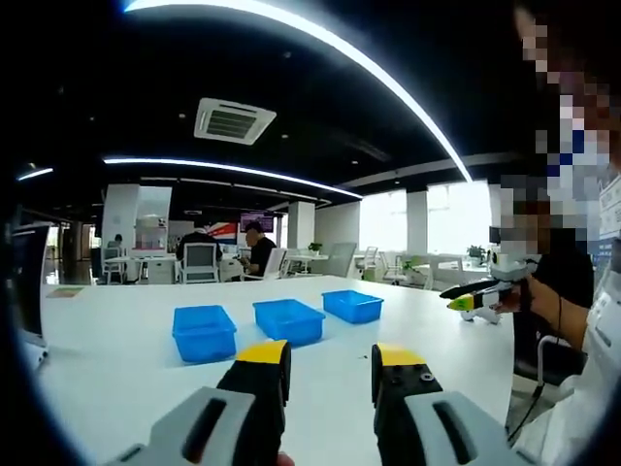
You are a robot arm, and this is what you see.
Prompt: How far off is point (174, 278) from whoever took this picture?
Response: Roughly 7.8 ft

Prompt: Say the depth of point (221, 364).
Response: Roughly 0.9 ft

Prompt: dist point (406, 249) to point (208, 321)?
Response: Roughly 14.6 ft

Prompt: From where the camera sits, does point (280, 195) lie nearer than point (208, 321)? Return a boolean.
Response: False

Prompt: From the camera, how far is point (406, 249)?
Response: Roughly 14.3 ft

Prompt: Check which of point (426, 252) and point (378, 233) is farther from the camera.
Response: Point (378, 233)

